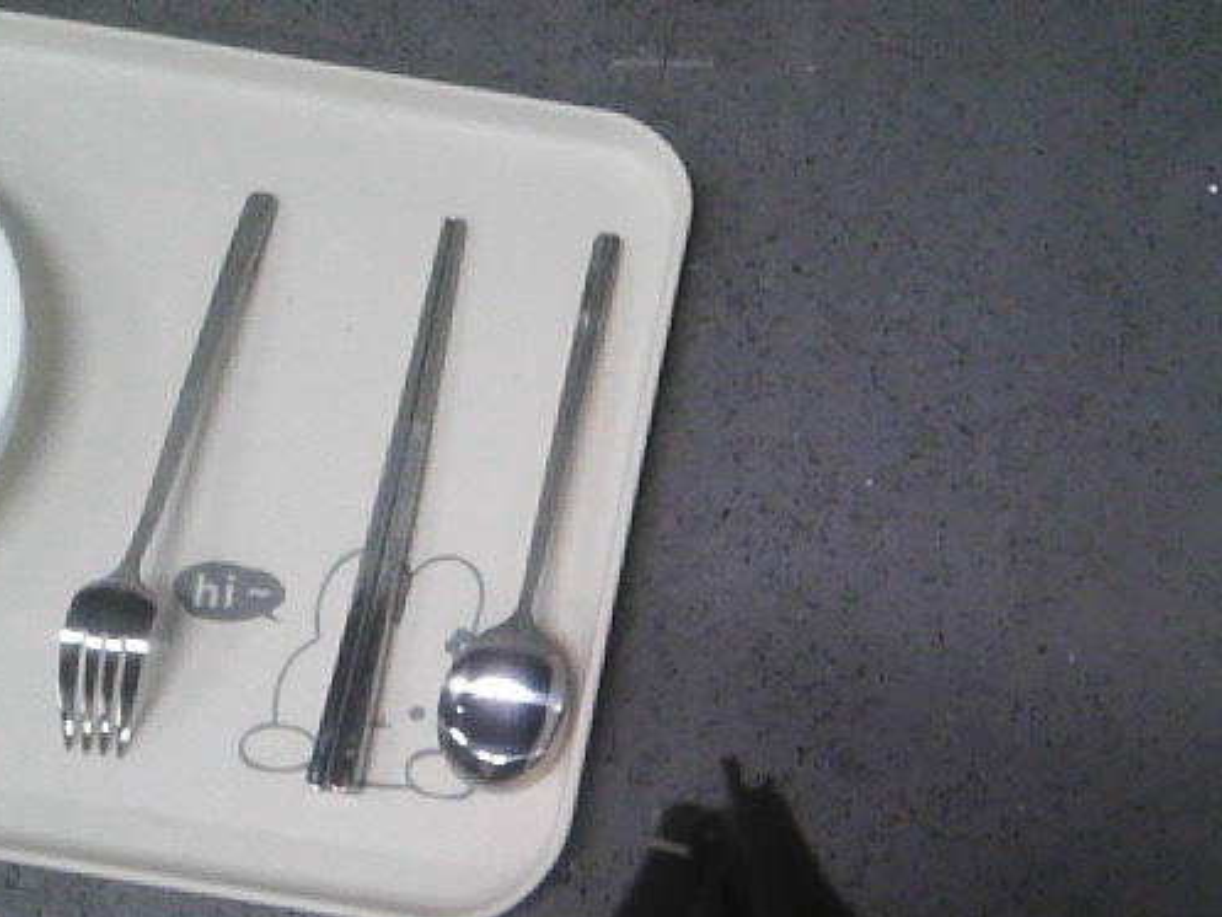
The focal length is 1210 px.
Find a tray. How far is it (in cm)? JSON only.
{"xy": [114, 148], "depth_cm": 39.9}
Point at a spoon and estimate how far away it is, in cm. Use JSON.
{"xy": [507, 687], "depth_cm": 34.0}
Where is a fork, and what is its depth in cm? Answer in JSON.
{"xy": [104, 637], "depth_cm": 33.6}
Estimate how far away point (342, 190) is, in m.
0.399
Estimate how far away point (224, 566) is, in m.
0.359
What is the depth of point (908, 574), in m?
0.370
